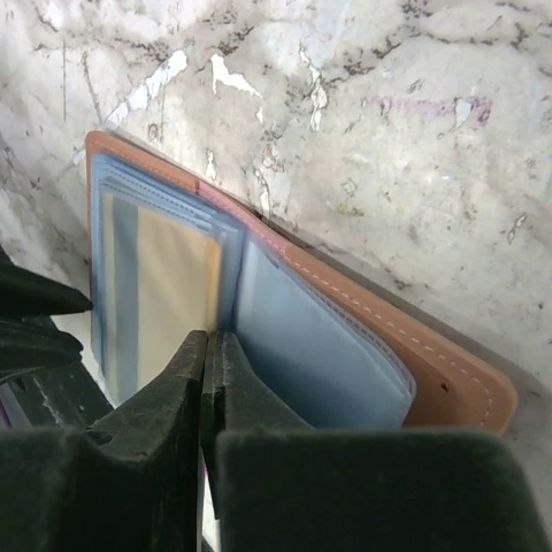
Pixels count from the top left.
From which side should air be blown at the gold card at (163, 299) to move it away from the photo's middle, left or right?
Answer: Right.
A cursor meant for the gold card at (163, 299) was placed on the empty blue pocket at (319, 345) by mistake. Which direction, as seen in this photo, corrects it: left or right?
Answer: Left.
